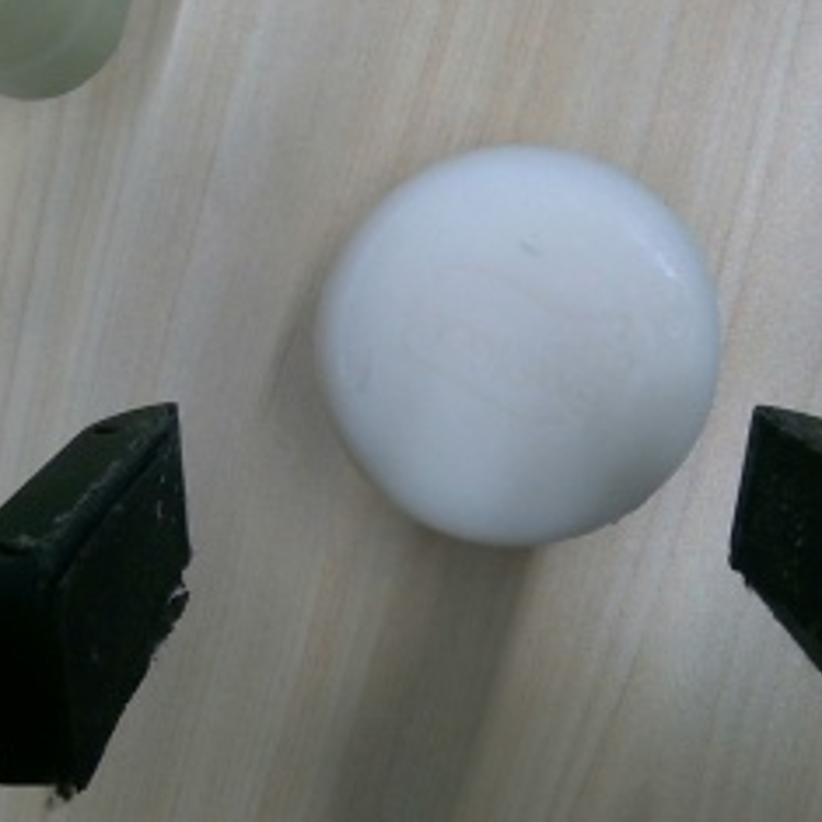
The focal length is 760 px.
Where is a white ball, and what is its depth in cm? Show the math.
Location: (519, 344)
Opposite edges: (381, 484), (660, 205)
Span in the image = sqrt((660 - 381)**2 + (484 - 205)**2) = 395 px
Physical span ~ 6.1 cm
Distance from the camera = focal length * physical span / span in the image = 760 * 6.1 / 395 = 11.7 cm
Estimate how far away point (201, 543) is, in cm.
15.8
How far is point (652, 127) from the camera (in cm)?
14.8
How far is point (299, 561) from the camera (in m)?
0.16
